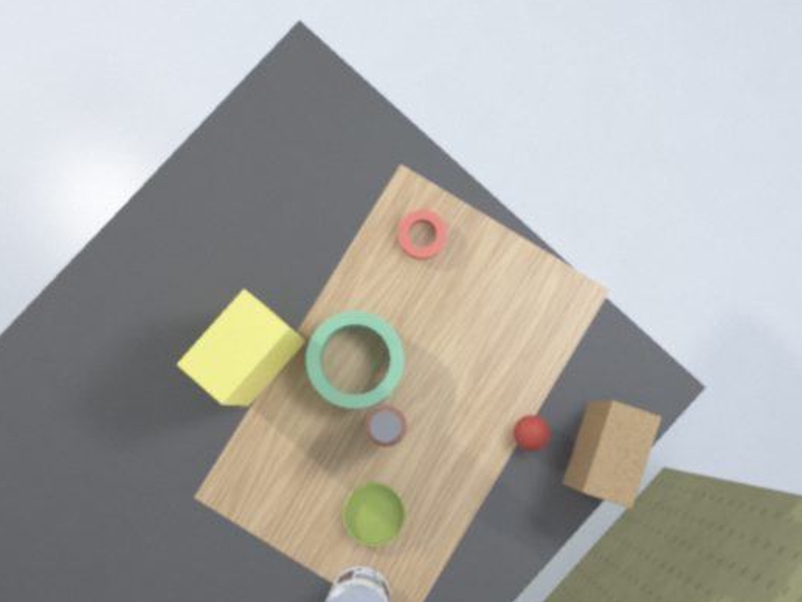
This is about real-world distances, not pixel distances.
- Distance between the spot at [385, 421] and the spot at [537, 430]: 189 millimetres
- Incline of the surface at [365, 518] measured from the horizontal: 0 degrees
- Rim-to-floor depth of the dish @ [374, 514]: 11 millimetres
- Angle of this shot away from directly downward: 7 degrees
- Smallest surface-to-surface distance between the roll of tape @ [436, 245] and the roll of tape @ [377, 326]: 80 millimetres
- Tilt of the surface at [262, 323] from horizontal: 0 degrees
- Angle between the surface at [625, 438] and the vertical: 90 degrees
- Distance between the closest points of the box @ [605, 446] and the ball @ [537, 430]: 32 millimetres
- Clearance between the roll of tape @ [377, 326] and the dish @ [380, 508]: 83 millimetres
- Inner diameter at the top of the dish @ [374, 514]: 65 millimetres
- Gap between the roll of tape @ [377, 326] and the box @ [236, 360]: 10 millimetres
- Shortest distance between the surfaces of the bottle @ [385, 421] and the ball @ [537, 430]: 117 millimetres
